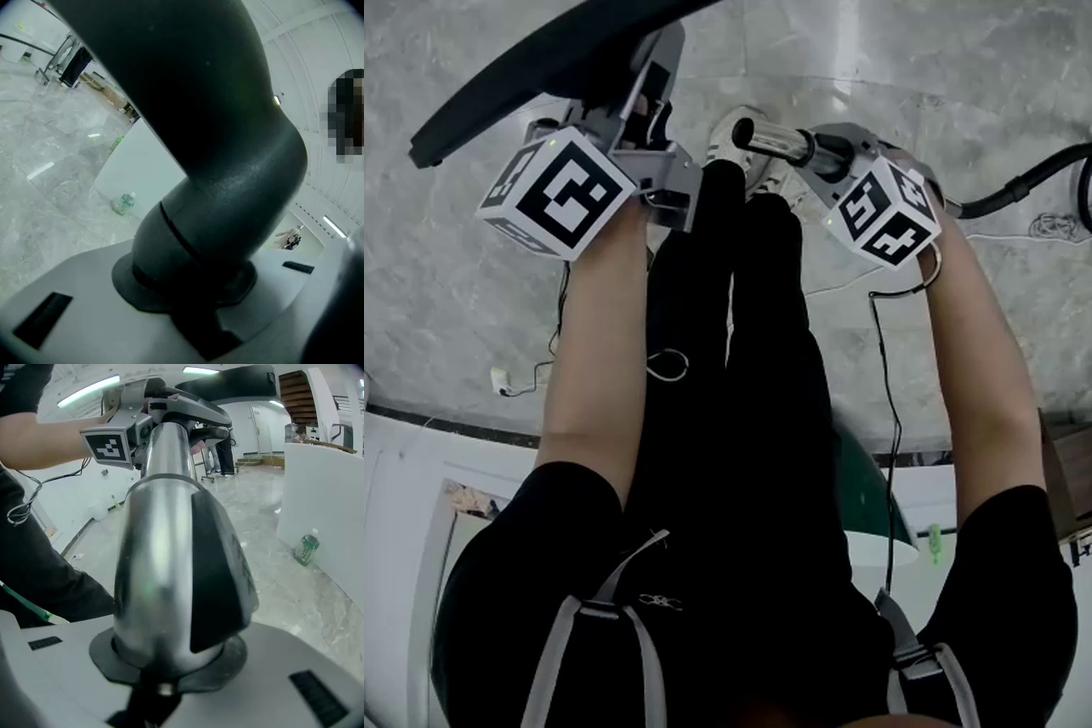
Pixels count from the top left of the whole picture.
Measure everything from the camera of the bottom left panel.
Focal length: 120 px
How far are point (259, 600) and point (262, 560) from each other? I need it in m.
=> ~0.261 metres
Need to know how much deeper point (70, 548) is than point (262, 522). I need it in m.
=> ~1.009 metres
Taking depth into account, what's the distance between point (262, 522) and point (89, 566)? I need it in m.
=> ~1.997 metres
